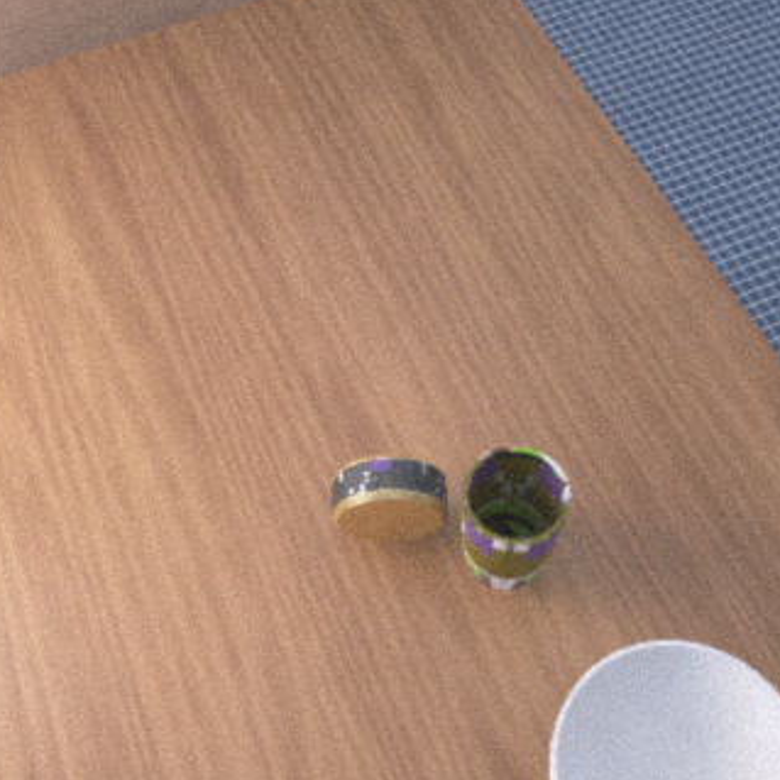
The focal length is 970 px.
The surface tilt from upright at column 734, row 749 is 44 degrees.
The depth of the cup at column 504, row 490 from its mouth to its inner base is 0.10m.
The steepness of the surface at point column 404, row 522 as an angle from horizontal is 90 degrees.
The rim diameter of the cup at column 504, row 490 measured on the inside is 0.07m.
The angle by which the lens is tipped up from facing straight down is 31 degrees.
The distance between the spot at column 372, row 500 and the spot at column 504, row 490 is 0.10m.
